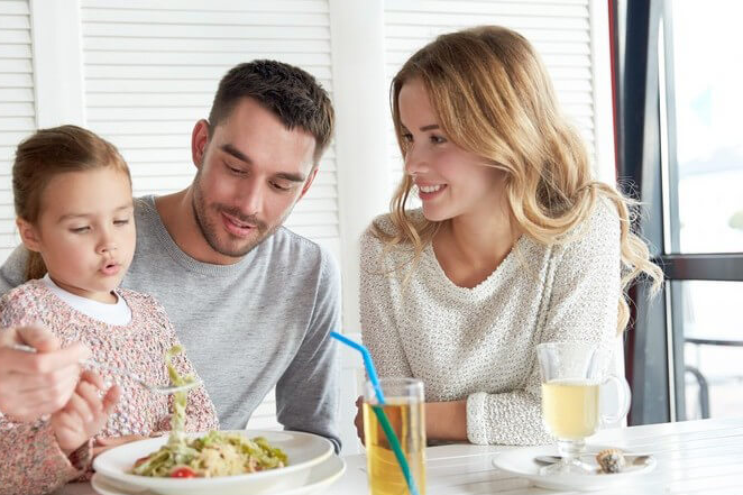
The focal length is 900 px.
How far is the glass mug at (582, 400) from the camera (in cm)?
127.1
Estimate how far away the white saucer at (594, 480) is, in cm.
119.3
